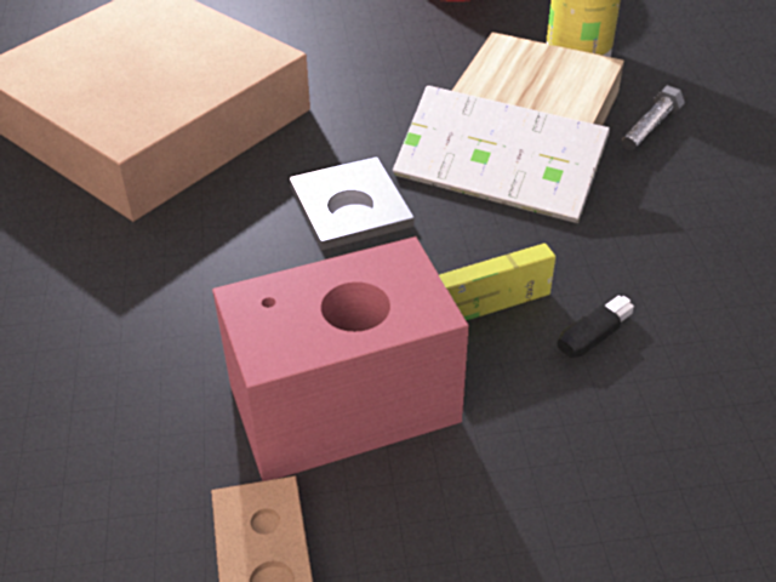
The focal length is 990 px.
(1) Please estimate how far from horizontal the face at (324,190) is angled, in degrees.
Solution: ~1°
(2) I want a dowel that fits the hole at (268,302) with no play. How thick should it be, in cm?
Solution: ~0.8 cm
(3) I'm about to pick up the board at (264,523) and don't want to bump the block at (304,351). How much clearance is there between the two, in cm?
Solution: ~0.7 cm
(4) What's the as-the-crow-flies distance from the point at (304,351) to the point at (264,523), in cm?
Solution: ~9.1 cm
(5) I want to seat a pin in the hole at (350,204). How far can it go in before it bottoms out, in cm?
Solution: ~0.6 cm
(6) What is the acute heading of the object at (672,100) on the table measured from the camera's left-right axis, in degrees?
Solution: ~54°
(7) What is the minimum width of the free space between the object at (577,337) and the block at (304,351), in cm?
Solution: ~7.4 cm
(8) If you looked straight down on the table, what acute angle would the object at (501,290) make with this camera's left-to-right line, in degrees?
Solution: ~22°
